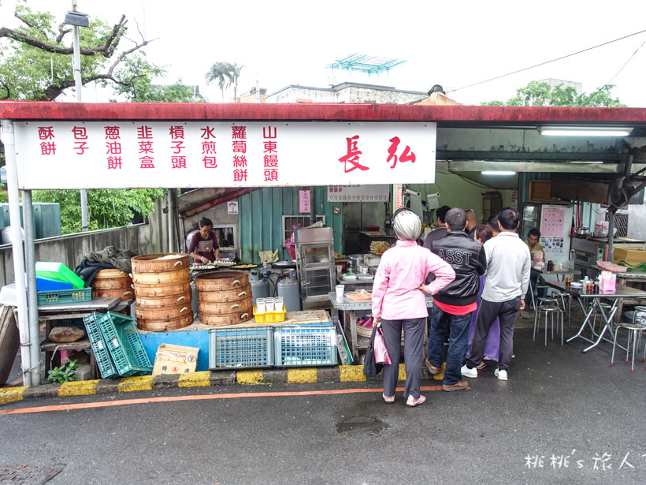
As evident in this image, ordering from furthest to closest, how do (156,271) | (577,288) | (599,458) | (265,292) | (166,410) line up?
(265,292)
(577,288)
(156,271)
(166,410)
(599,458)

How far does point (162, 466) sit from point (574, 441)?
3.90 meters

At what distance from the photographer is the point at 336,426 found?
460cm

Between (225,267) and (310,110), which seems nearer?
(310,110)

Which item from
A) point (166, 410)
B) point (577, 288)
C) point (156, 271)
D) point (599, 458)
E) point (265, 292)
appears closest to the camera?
point (599, 458)

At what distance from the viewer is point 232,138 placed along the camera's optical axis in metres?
5.40

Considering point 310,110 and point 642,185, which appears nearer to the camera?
point 310,110

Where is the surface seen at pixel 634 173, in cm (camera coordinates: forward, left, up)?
(831, -606, 133)

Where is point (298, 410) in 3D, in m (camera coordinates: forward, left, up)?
(4.95, 0.27, -1.88)

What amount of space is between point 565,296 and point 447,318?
223 inches

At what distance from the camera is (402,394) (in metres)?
5.28

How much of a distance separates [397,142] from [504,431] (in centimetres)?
351

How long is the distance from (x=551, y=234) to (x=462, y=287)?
6891 millimetres

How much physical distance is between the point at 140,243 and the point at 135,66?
310 inches

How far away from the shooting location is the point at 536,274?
30.0 feet

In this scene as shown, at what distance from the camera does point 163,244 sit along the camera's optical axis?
17.0m

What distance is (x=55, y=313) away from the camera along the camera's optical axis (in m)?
5.67

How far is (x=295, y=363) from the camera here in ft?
18.9

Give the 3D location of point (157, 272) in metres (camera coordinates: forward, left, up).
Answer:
(5.99, 2.20, -0.40)

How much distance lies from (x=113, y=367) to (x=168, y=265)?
1.42 meters

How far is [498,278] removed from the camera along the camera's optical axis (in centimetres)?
546

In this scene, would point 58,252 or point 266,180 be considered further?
point 58,252

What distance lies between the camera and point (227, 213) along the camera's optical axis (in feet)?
41.0
